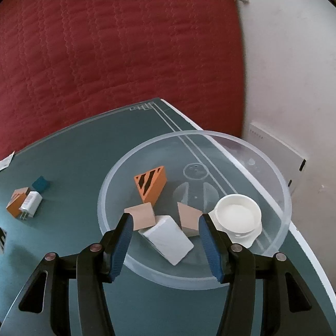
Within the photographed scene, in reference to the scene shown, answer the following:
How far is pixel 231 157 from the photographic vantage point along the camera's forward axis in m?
0.237

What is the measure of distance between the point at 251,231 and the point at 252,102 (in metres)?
0.819

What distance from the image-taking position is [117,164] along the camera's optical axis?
21.2 centimetres

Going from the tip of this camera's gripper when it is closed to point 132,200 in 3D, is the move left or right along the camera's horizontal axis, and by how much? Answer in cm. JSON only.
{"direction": "left", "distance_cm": 4.4}

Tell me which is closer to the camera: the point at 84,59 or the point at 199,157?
the point at 199,157

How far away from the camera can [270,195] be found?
17.0 centimetres

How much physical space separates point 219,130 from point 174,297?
813mm

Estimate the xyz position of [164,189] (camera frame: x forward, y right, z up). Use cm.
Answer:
(20.8, -0.4, -2.8)

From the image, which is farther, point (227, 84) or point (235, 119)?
point (235, 119)

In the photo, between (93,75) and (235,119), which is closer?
(93,75)

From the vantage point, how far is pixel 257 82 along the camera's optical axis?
24.70 inches

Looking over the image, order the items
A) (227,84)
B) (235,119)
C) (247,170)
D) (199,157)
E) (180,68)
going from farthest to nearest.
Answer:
1. (235,119)
2. (227,84)
3. (180,68)
4. (199,157)
5. (247,170)

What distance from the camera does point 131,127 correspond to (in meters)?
0.374

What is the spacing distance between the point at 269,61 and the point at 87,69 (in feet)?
2.511

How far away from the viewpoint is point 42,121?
1.509 ft

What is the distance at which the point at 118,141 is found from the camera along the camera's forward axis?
1.085ft

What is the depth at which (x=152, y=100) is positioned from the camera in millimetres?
530

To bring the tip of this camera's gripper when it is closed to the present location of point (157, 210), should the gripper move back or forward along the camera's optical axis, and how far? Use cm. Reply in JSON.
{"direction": "forward", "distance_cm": 5.9}

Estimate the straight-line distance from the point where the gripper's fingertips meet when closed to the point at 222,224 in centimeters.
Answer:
5.3

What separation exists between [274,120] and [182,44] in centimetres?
54.6

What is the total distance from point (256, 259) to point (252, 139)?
2.969 feet

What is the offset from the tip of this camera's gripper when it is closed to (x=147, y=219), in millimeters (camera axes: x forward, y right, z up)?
(18, -18, -6)

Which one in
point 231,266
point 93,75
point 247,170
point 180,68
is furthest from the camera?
point 180,68

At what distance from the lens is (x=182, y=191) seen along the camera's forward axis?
20.1 cm

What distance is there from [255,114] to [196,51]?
1.493ft

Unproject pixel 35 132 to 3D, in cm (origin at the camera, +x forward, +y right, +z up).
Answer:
(46.4, -53.2, 15.0)

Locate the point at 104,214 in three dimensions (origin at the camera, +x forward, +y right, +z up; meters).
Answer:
(0.149, -0.065, -0.048)
